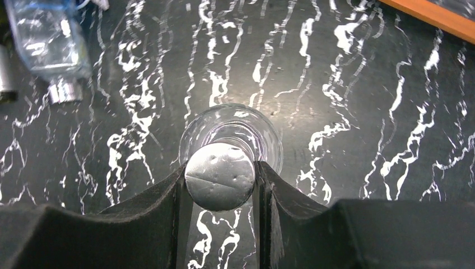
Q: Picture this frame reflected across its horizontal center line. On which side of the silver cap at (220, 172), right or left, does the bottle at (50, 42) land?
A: Left
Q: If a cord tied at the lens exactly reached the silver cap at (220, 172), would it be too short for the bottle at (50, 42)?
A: Yes
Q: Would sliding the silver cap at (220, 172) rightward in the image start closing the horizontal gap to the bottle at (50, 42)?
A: No
